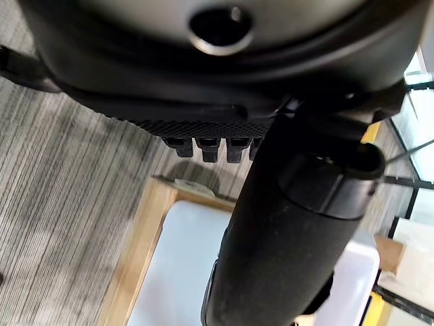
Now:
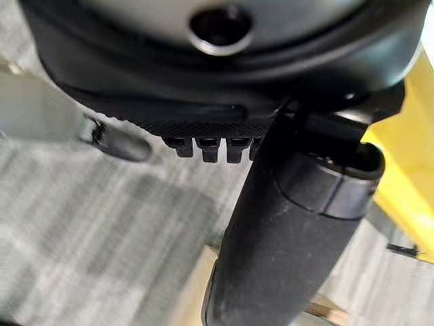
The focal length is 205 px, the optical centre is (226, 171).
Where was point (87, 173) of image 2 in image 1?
out of view
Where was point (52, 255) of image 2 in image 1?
out of view
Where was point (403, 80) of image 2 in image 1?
on the gripper
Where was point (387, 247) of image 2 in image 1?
hidden
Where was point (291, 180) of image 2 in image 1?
on the gripper
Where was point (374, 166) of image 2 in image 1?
on the gripper
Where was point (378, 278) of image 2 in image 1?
hidden
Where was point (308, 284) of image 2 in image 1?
on the gripper
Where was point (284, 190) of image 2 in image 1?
on the gripper
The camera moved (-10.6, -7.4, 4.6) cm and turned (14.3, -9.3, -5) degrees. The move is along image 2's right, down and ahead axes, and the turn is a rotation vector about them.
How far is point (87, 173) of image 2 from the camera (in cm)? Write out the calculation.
Same point in image 1: out of view, so can't triangulate
Depth by eye ≈ 48.1 cm
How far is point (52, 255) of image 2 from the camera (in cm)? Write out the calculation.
Same point in image 1: out of view, so can't triangulate
Depth by eye ≈ 46.6 cm
